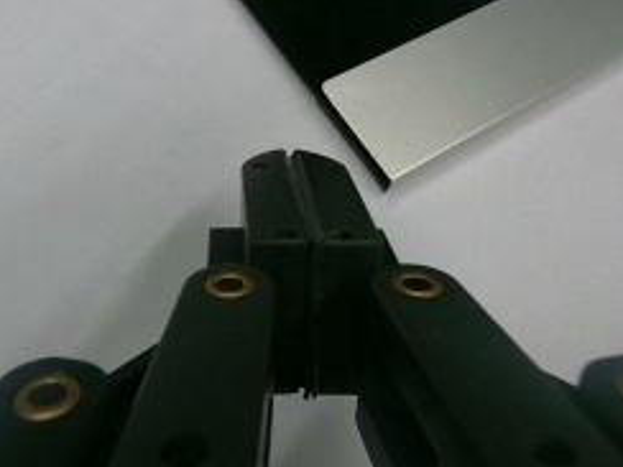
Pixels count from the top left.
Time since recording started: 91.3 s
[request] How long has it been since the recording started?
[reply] It has been 91.3 seconds since the recording started.
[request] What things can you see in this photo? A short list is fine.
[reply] A black gripper, a black object with a silver strip, a pale surface
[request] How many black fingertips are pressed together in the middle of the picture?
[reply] There are two black fingertips pressed together.
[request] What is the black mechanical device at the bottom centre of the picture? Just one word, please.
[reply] Gripper
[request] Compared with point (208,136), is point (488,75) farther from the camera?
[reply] Yes
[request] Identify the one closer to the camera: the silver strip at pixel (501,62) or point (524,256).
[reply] Point (524,256)
